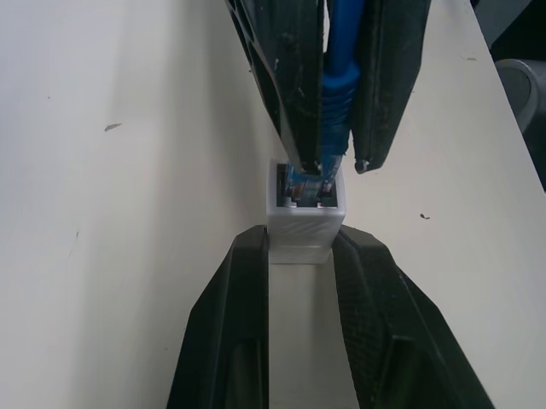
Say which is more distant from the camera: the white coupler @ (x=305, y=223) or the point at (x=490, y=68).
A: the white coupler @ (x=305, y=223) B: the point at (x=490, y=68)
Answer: B: the point at (x=490, y=68)
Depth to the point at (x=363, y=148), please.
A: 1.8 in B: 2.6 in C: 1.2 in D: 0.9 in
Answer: B: 2.6 in
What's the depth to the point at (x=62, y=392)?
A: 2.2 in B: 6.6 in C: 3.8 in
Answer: C: 3.8 in
